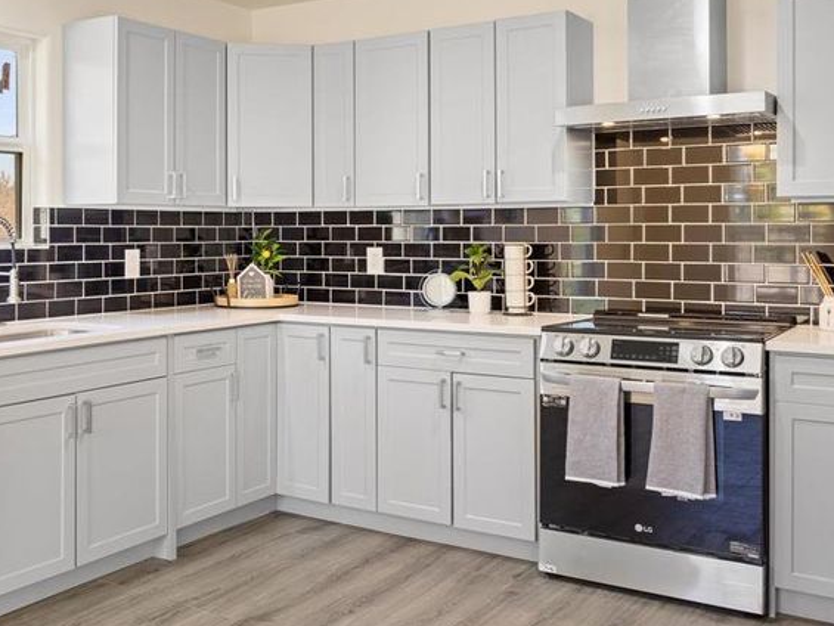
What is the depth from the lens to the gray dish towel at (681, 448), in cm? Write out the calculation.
Edge pixels: (681, 382), (681, 499)
True size parallel to the image plane ~ 40.1 cm
Size in the image = 499 - 382 = 117 px
Focal length ~ 980 px
Depth = focal length * true size / size in the image = 980 * 40.1 / 117 = 335.9 cm
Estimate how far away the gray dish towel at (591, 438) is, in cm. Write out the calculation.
Edge pixels: (595, 376), (595, 485)
True size parallel to the image plane ~ 39.3 cm
Size in the image = 485 - 376 = 109 px
Depth = focal length * true size / size in the image = 980 * 39.3 / 109 = 353.3 cm
